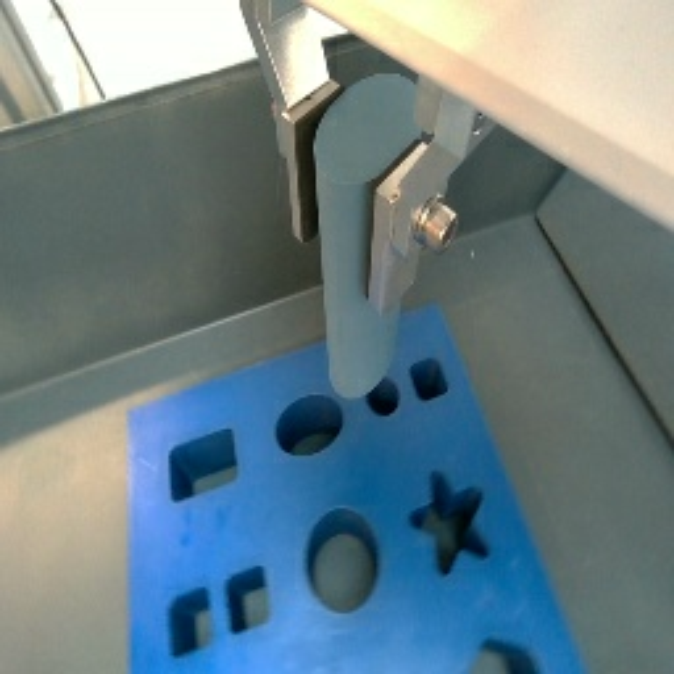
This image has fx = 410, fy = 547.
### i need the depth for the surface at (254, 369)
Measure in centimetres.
28.7 centimetres

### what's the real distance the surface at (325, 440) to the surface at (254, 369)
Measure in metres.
0.067 metres

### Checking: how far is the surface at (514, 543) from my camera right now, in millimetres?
233 millimetres

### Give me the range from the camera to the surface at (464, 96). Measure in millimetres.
74 millimetres

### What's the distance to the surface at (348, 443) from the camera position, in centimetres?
26.3 centimetres

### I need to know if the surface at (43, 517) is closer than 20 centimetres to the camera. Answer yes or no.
No

